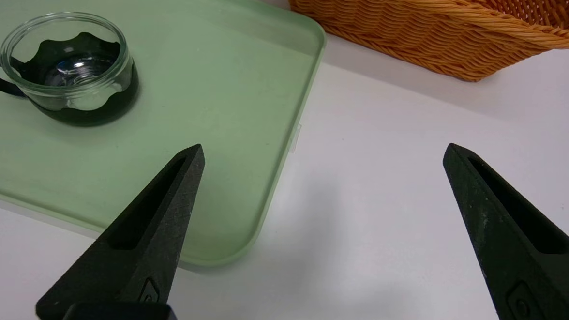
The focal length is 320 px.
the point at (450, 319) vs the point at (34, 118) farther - The point at (34, 118)
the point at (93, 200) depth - 22.3 cm
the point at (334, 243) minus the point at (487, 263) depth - 14.5 cm
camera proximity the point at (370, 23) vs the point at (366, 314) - The point at (366, 314)
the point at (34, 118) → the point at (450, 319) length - 34.3 cm
